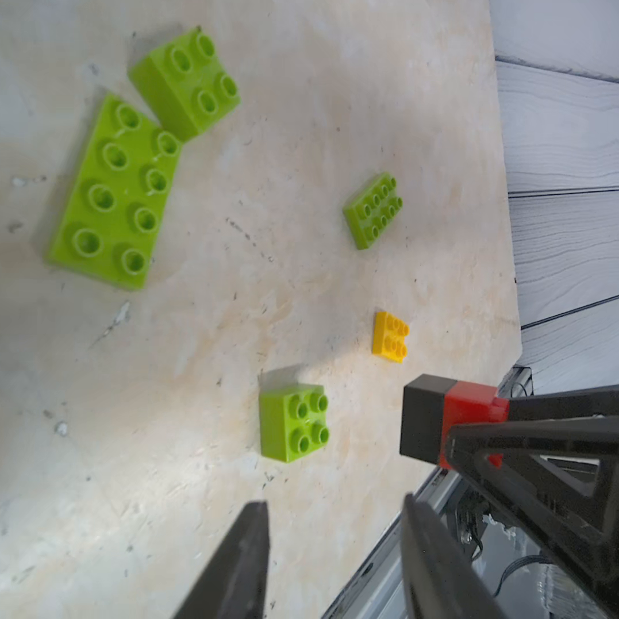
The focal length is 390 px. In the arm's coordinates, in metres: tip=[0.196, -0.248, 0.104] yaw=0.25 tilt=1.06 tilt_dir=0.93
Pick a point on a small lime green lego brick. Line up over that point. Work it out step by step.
Small lime green lego brick: at (292, 407)
Spot straight below the gripper: (132, 451)
Gap right in the picture ≈ 0.068 m
Gap up in the picture ≈ 0.009 m
Picture right, in the arm's axes = (cos(yaw), sin(yaw)) = (cos(0.25), sin(0.25)) = (0.969, 0.247)
Picture up, in the arm's axes = (-sin(yaw), cos(yaw)) = (-0.247, 0.969)
Move = gap right × picture right + gap up × picture up = 0.068 × (0.969, 0.247) + 0.009 × (-0.247, 0.969) = (0.064, 0.026) m
Goal = tip + move = (0.196, -0.248) + (0.064, 0.026) = (0.260, -0.222) m
Length of the move = √(0.064² + 0.026²) = 0.069 m
Lined up before the move (within 0.02 m)? 0.069 ≥ 0.02, so no
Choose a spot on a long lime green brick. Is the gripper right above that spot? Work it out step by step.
Long lime green brick: at (108, 229)
Spot straight below the gripper: (132, 451)
Gap right in the picture ≈ -0.018 m
Gap up in the picture ≈ 0.077 m
Picture right, in the arm's axes = (cos(yaw), sin(yaw)) = (cos(0.25), sin(0.25)) = (0.969, 0.247)
Picture up, in the arm's axes = (-sin(yaw), cos(yaw)) = (-0.247, 0.969)
Move = gap right × picture right + gap up × picture up = -0.018 × (0.969, 0.247) + 0.077 × (-0.247, 0.969) = (-0.036, 0.070) m
Goal = tip + move = (0.196, -0.248) + (-0.036, 0.070) = (0.160, -0.178) m
Length of the move = √((-0.036)² + 0.070²) = 0.079 m
Lined up (within 0.02 m)? 0.079 ≥ 0.02, so no
